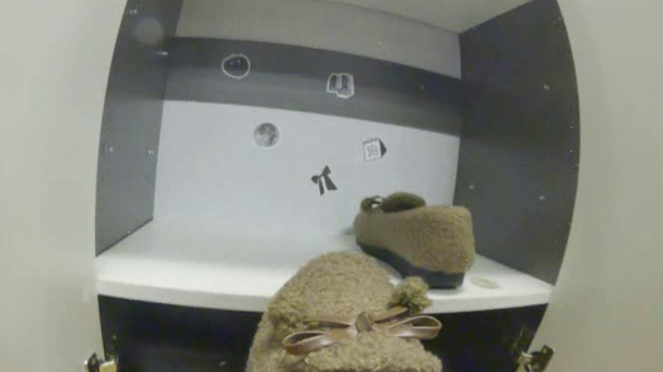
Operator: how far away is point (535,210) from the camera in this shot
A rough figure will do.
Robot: About 18 inches.
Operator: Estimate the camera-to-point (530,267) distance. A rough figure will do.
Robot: About 17 inches.
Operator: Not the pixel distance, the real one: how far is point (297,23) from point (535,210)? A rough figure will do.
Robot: About 21 inches.
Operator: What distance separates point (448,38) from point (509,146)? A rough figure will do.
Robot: About 13 inches.
